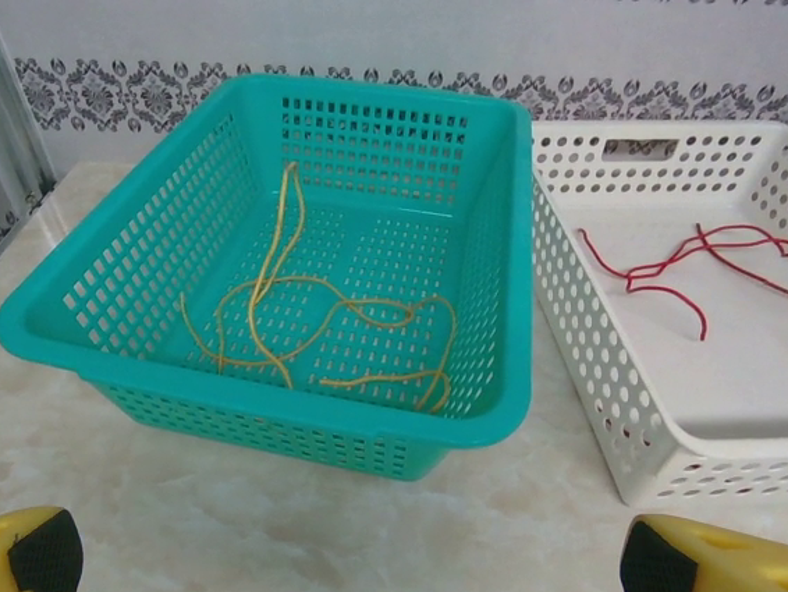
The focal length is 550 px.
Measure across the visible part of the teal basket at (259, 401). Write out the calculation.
Real size ≈ 26.2 cm
Edge pixels: (64, 241), (530, 299)
Apparent size = √((530 − 64)² + (299 − 241)²) = 470 px
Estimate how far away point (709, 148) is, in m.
0.49
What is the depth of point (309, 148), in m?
0.51
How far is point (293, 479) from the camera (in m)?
0.33
